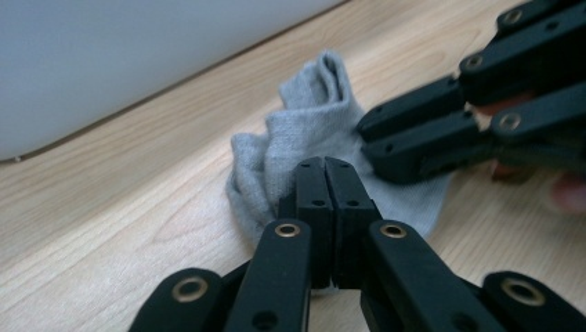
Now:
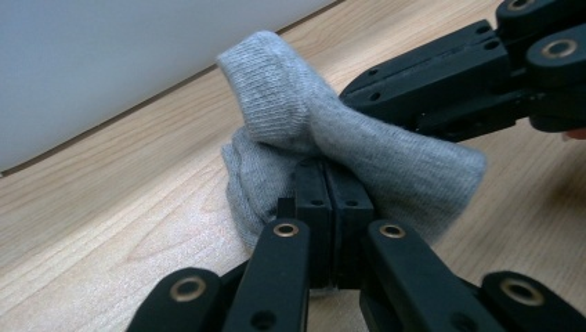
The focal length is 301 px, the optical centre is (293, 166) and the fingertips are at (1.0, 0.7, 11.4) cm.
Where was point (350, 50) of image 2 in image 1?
[354, 50]
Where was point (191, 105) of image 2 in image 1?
[205, 97]
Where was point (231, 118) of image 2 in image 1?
[245, 110]
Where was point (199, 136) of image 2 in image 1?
[216, 126]
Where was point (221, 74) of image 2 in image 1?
[233, 67]
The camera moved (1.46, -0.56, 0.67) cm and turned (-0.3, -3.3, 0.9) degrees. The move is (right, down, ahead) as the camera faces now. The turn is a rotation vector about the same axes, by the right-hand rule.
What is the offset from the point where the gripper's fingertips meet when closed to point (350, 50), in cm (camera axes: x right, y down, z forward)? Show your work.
In image 1: (354, 50)
Lens distortion: small
Without the rotation = (354, 50) rotated by (0.3, 3.3, -0.9) degrees = (371, 46)
Parallax in x = 371 - 350 = 21 px
Pixels from centre = 371 - 293 = 78 px
Depth = (focal length × move right - pixels from centre × move ahead) / parallax = (301 × 1.46 - 78 × 0.67) / 21 = (439.46 - 52.26) / 21 = 387.2 / 21 = 18.4 cm
Right of the camera = (x - centre x) × depth / focal length = (350 - 293) × 18.4 / 301 = 3.5 cm
Down from the camera = (y - centre y) × depth / focal length = (50 - 166) × 18.4 / 301 = -7.1 cm
Offset = (right, down, depth) - fingertips = (3.5, -7.1, 18.4) - (1.0, 0.7, 11.4) = (2.5, -7.8, 7.0) cm
Between the fingers? no
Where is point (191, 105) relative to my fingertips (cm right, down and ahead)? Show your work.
In image 1: (205, 97)
Lens distortion: small
Without the rotation = (205, 97) rotated by (0.3, 3.3, -0.9) degrees = (222, 98)
Parallax in x = 222 - 191 = 31 px
Pixels from centre = 222 - 293 = -71 px
Depth = (focal length × move right - pixels from centre × move ahead) / parallax = (301 × 1.46 - (-71) × 0.67) / 31 = (439.46 - (-47.57)) / 31 = 487.03 / 31 = 15.7 cm
Right of the camera = (x - centre x) × depth / focal length = (191 - 293) × 15.7 / 301 = -5.3 cm
Down from the camera = (y - centre y) × depth / focal length = (105 - 166) × 15.7 / 301 = -3.2 cm
Offset = (right, down, depth) - fingertips = (-5.3, -3.2, 15.7) - (1.0, 0.7, 11.4) = (-6.3, -3.9, 4.3) cm
Between the fingers? no
